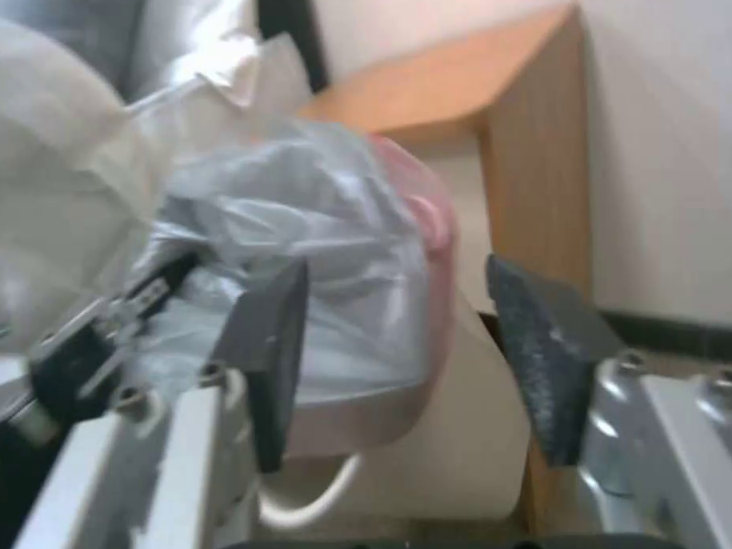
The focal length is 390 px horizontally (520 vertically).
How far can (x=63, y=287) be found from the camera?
1.430 ft

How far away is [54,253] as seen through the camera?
426 mm

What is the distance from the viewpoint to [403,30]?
685mm

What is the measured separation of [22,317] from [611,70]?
75.7cm

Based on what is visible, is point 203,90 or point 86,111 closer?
point 86,111

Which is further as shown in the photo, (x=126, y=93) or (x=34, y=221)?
(x=126, y=93)

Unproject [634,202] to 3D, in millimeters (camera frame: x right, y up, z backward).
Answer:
(411, 82, -588)

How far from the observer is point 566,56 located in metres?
0.487

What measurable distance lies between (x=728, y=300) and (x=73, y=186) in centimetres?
88.0

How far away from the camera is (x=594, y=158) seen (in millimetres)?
592

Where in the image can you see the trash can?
(430, 438)

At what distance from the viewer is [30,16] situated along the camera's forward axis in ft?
1.731

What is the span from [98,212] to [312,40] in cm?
50.2

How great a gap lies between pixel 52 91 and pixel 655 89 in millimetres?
719

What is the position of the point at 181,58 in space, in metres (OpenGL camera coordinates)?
(-0.313, 0.274, -0.653)

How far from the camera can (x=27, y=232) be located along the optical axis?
40.6 centimetres

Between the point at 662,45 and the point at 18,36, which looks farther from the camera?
the point at 662,45

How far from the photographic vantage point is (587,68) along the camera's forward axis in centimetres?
54.8
